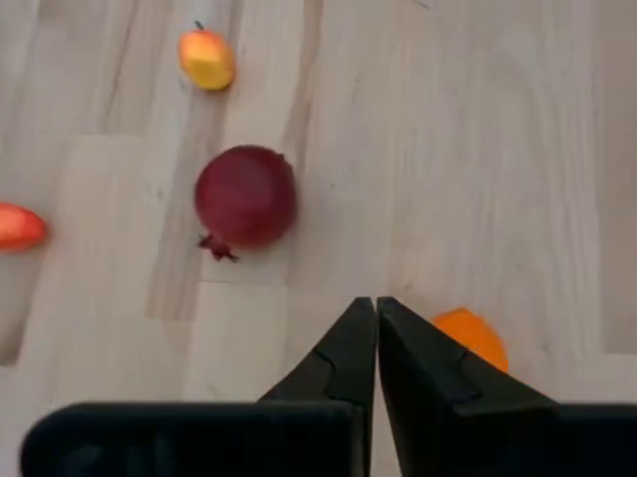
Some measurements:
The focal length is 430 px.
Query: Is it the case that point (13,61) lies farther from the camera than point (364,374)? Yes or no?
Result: Yes.
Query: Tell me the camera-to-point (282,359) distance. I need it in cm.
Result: Roughly 19.9 centimeters.
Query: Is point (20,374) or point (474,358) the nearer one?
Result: Point (474,358).
